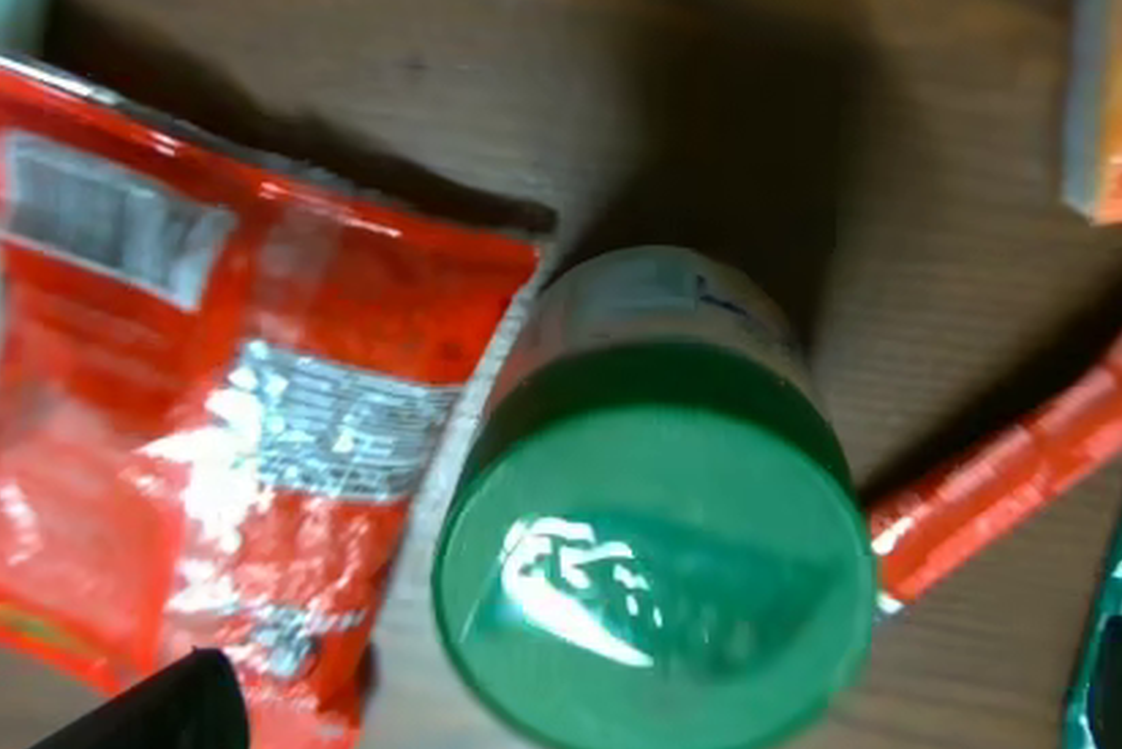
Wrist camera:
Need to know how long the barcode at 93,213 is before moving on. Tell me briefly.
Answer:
Looks like 41 mm.
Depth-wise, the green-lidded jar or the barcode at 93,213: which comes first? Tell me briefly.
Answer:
The nearer one is the green-lidded jar.
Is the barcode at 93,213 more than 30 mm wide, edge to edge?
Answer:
no
